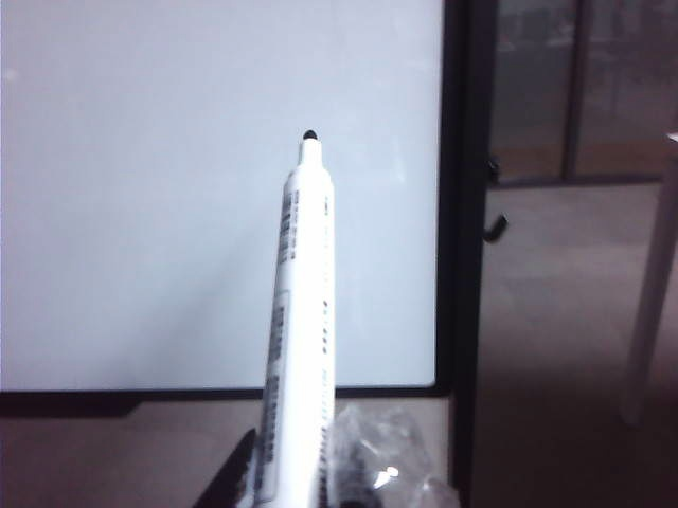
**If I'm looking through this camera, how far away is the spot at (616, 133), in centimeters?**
278.3 cm

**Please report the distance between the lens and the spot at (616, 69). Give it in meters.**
2.640 m

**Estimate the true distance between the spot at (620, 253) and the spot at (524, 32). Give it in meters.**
1.271 m

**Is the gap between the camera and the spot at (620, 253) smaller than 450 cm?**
Yes

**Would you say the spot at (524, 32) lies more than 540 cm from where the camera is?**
No

